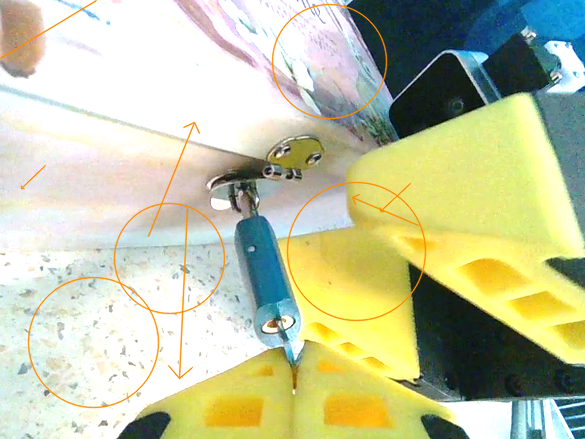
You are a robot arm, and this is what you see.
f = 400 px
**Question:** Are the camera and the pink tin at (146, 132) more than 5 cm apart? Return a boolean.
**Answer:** True

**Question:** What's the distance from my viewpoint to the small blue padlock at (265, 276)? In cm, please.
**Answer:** 9.2

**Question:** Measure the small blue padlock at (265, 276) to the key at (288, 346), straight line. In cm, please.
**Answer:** 1.6

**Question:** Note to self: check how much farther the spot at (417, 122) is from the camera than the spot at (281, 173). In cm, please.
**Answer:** 5.8

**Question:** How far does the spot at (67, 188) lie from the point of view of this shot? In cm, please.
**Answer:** 8.8

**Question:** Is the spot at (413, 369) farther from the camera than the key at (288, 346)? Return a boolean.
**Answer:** True

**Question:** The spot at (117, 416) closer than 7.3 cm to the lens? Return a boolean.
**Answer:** False

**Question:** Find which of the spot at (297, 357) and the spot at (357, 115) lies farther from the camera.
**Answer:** spot at (357, 115)

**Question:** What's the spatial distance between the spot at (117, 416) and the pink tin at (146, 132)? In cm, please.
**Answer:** 8.7

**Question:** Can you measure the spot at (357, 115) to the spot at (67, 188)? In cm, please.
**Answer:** 9.3

